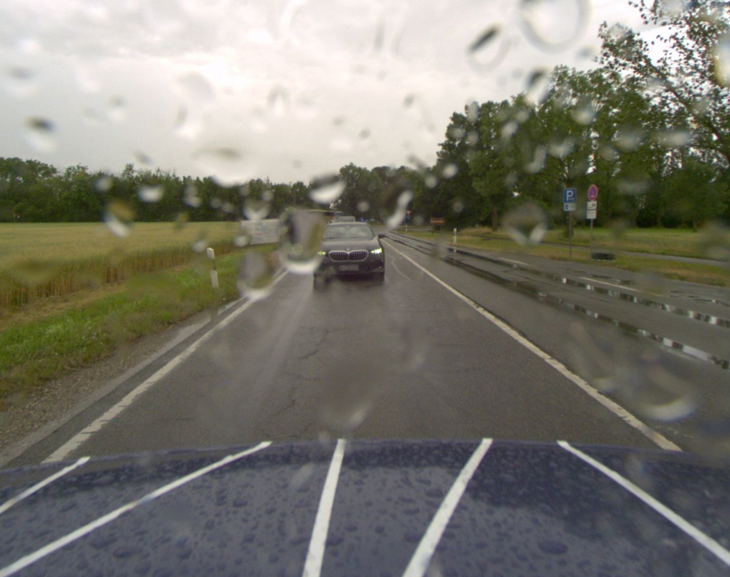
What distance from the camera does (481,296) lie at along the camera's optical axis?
8.99 m

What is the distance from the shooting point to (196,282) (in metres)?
10.9

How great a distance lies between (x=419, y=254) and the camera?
19.8m

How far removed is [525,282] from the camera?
11.5 m

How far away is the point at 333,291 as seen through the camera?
10072 mm

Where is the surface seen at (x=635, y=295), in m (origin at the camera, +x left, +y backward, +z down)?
(-6.11, -10.20, 0.09)

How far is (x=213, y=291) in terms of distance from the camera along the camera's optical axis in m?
8.85

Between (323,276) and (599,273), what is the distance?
905cm

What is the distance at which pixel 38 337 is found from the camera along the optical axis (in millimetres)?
6168

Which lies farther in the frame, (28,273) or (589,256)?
(589,256)

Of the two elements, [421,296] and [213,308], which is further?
[421,296]

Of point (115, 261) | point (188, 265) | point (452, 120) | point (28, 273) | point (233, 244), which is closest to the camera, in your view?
point (28, 273)

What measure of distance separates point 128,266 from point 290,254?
8.67 metres

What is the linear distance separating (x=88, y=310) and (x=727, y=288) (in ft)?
50.1

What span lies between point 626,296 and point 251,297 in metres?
8.14

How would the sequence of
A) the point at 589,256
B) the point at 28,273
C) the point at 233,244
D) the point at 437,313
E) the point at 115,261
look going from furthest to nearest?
the point at 233,244 > the point at 589,256 > the point at 115,261 > the point at 28,273 > the point at 437,313

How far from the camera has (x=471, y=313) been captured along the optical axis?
7.62m

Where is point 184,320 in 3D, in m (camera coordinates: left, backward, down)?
(2.96, -7.01, 0.49)

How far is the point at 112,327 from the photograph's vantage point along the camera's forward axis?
6.24 m

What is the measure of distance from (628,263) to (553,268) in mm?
4376

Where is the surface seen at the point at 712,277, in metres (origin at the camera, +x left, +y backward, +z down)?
(-10.59, -13.79, -0.44)

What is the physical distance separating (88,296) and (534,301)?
1071 cm
